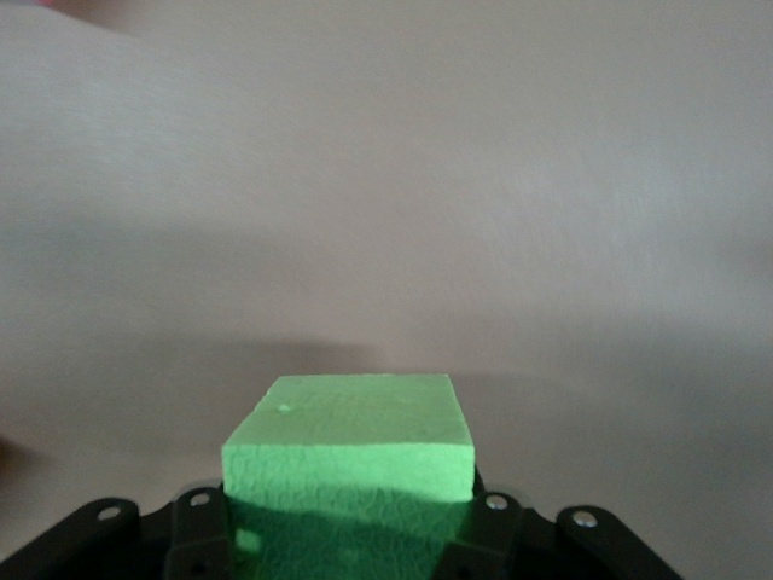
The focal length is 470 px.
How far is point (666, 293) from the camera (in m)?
0.235
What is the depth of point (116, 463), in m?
0.241
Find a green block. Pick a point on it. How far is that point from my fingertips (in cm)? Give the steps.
Where the fingertips would meet: pixel (360, 472), depth ≈ 16.4 cm
Green block: pixel (350, 468), depth ≈ 11.3 cm
Forward = object depth - fingertip depth = 11.3 - 16.4 = -5.1 cm
Right of the fingertips ≈ 0.1 cm
Down from the fingertips ≈ -2.0 cm
Total distance = sqrt(forward^2 + right^2 + down^2) = sqrt((-5.1)^2 + 0.1^2 + (-2.0)^2) = 5.5 cm
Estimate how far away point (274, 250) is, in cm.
22.8
